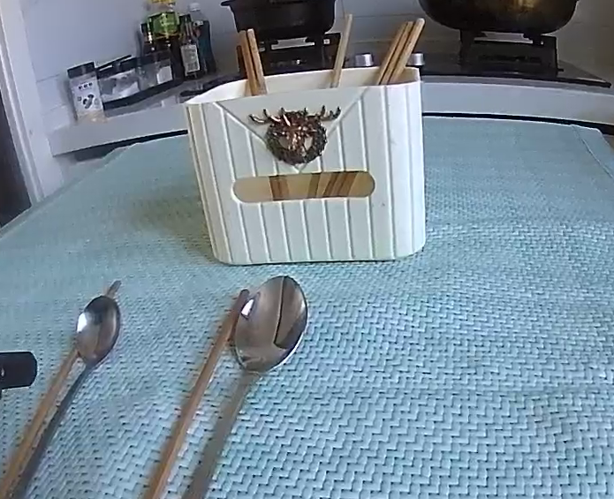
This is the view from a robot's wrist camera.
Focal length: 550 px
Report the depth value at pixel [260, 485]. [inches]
about 8.2 inches

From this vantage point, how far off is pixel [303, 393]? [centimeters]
about 26.1 centimeters

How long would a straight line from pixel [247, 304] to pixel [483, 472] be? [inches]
about 6.4 inches

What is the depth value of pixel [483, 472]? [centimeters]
about 19.8 centimeters

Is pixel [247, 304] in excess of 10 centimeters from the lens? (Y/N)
Y

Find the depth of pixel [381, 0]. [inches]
about 49.3 inches

